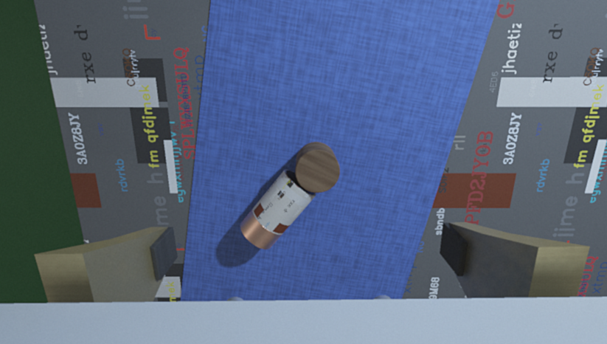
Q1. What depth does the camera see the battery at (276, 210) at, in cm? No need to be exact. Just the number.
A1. 24

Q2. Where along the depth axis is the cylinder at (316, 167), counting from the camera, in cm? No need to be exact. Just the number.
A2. 23

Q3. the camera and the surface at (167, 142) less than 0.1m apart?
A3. no

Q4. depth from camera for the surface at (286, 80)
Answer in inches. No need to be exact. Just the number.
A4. 10

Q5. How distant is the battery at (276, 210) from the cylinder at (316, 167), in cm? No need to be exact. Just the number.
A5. 5

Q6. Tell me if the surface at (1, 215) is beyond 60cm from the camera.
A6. yes

